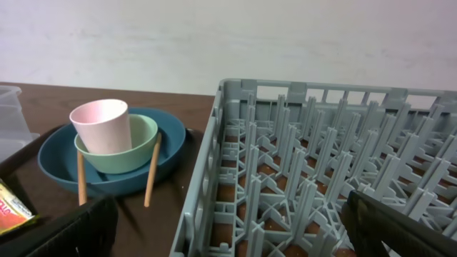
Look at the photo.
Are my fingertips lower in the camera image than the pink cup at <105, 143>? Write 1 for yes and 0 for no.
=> 1
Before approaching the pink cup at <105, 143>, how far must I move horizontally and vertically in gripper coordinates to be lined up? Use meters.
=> 0.167 meters to the left, 0.079 meters down
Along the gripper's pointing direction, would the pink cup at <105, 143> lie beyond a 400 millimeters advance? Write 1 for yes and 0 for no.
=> 0
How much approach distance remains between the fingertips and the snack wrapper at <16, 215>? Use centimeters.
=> 13.1 centimeters
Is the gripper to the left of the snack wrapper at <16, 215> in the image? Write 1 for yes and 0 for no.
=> 0
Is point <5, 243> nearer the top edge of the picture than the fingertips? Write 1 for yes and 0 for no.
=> 0
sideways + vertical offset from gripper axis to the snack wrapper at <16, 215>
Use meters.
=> 0.249 meters to the left, 0.137 meters down
